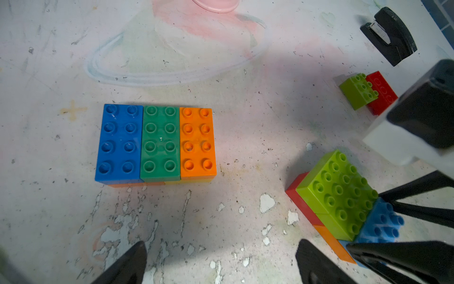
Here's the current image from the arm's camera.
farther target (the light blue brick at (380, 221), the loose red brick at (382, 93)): the loose red brick
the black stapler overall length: 96 millimetres
